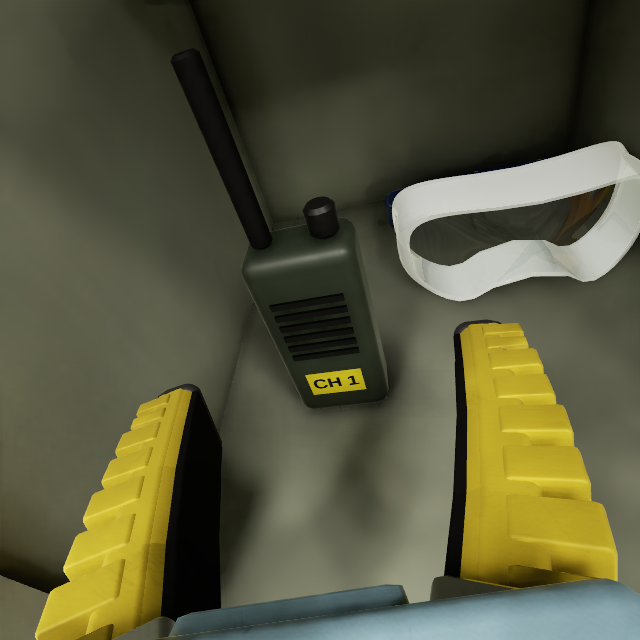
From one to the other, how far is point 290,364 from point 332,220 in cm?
8.2

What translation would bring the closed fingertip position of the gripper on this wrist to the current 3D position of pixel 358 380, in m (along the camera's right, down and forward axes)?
(0.017, 0.007, 0.079)

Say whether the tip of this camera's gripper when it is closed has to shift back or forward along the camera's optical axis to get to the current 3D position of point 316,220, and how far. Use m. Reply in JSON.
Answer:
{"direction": "forward", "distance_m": 0.025}

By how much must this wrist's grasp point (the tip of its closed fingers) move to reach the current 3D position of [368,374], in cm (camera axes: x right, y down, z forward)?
(2.2, 0.3, 7.5)

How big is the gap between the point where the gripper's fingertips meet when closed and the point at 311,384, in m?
0.08

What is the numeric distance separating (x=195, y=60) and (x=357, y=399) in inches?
6.85

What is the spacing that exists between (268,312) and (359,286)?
0.144 feet

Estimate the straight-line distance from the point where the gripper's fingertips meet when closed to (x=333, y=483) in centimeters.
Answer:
9.1

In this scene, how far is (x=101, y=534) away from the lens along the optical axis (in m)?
0.08

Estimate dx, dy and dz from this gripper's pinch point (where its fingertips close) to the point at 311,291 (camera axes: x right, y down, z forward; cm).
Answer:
(-0.7, -3.8, 3.8)

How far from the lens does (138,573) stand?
0.230 feet

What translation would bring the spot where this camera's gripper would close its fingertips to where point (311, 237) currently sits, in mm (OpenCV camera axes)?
(-7, -61, 36)

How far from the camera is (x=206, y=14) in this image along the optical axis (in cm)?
31.1

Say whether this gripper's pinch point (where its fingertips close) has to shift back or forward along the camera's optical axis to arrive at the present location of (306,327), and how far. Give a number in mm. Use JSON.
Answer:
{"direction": "forward", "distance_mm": 52}

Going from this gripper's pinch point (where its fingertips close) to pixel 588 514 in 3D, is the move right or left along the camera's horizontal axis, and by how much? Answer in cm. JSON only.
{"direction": "right", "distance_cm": 3.6}

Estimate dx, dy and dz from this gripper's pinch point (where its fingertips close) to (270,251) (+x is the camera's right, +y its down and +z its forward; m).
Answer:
(-0.025, -0.055, 0.036)

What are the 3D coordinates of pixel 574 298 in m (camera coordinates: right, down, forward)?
(0.161, -0.014, 0.254)

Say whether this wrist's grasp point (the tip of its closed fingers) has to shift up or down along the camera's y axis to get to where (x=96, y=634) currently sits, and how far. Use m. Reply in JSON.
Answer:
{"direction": "down", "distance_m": 0.022}

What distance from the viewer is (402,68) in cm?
32.9

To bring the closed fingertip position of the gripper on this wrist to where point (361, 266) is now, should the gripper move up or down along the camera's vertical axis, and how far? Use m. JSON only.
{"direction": "up", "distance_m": 0.050}
